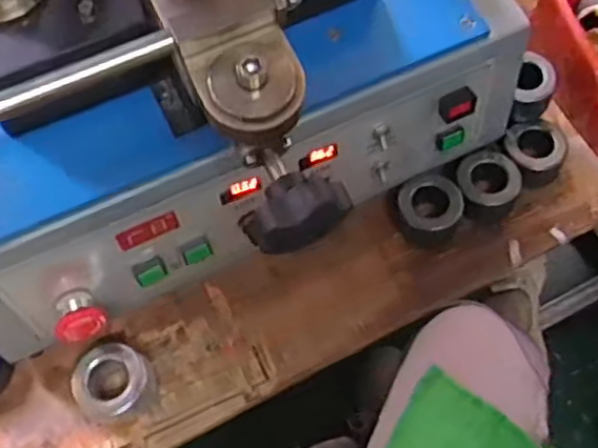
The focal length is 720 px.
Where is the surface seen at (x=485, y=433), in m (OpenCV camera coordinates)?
(0.147, 0.165, 0.562)

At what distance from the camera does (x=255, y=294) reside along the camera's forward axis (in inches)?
26.35

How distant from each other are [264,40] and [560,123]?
0.430 metres

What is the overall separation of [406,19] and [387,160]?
127 mm

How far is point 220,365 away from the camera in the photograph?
2.111 ft

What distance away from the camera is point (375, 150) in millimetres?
621

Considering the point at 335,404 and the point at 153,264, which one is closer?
the point at 153,264

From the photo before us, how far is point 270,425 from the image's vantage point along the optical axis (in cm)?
116.3

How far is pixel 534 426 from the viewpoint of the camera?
2.117 feet

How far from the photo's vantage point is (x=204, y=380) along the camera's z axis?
2.098 ft

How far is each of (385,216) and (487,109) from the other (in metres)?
0.138

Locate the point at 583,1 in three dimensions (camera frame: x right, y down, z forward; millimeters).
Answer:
(288, -225, 716)

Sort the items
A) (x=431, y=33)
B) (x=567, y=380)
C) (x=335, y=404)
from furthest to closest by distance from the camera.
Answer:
(x=567, y=380), (x=335, y=404), (x=431, y=33)

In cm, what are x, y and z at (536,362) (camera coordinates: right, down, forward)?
(22.9, 13.3, 68.5)

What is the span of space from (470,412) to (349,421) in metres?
0.622

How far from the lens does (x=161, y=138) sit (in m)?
0.558

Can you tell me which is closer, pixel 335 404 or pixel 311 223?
pixel 311 223

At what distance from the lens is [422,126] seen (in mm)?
623

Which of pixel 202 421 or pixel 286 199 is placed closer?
pixel 286 199

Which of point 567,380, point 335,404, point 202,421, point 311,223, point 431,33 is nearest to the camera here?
point 311,223

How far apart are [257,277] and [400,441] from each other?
20.6 centimetres

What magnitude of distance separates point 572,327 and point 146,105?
973 millimetres

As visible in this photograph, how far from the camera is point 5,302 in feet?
1.808
